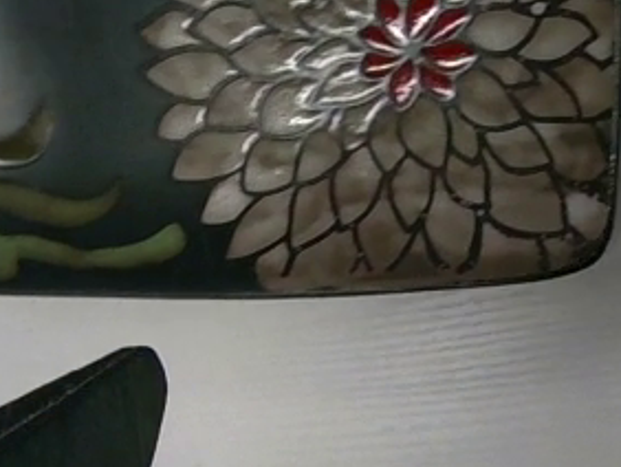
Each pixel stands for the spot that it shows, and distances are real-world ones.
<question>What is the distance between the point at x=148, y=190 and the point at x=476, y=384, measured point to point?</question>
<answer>10.2 centimetres</answer>
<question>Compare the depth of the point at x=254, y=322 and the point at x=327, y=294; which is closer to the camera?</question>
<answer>The point at x=327, y=294</answer>
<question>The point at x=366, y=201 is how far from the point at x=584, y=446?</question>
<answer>8.9 centimetres</answer>
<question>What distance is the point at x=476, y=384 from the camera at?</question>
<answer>23.0 centimetres</answer>
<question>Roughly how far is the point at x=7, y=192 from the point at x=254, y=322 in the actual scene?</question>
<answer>7.5 centimetres</answer>
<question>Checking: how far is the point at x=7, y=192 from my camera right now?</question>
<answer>24.8 centimetres</answer>
